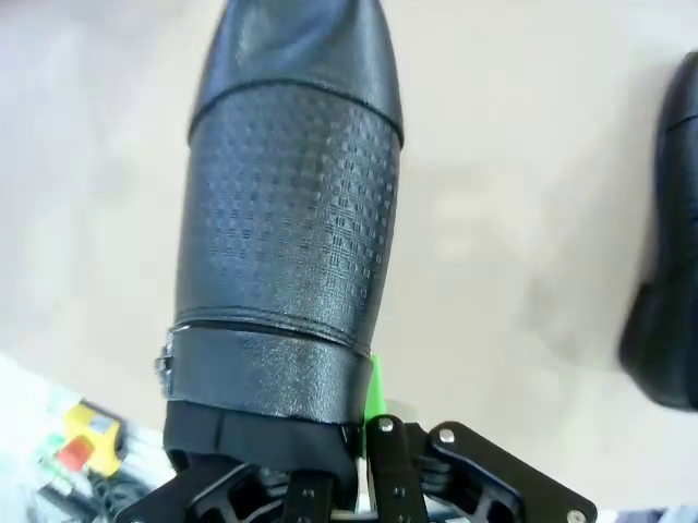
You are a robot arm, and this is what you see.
Along the camera's viewing axis, the point at [91, 136] is 10 in out.
When the point at [67, 352] and the point at [219, 162] are compared by distance to the camera, the closer is the point at [219, 162].
Of the point at [98, 311] and the point at [309, 90], the one sitting further away is the point at [98, 311].
The estimated distance from the point at [98, 311] to the point at [91, 136] is 5 in.
Measured from the camera, the point at [297, 416] is 4 in away.
As the crow flies, the point at [67, 352] to the point at [297, 416] is 12 in.
The camera is separated from the point at [401, 464] by 4 in.
